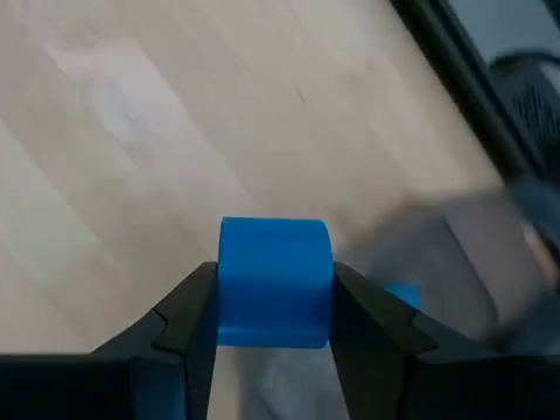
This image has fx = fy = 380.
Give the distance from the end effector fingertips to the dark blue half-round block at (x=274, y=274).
Approx. 15 millimetres.
